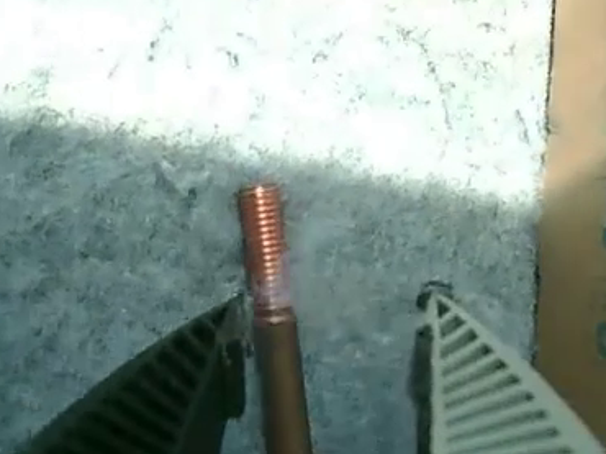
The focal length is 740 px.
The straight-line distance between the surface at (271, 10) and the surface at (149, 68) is 31 mm.
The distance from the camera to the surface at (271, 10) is 166 mm.
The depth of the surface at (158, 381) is 113 mm.
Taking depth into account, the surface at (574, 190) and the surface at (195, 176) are 89 mm apart.
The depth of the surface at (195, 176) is 159 mm.
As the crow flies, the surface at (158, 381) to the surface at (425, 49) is 107 mm.
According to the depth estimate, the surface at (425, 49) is 179 mm from the camera.
